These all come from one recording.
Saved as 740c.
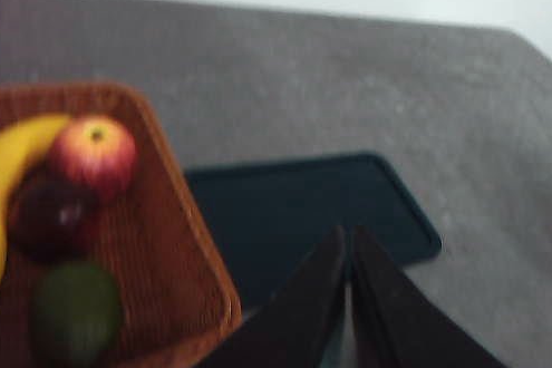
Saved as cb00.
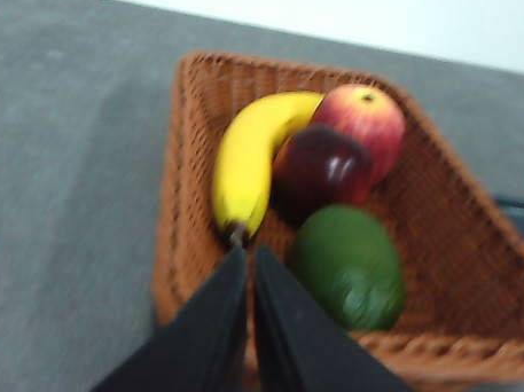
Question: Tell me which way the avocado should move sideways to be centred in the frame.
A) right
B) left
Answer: B

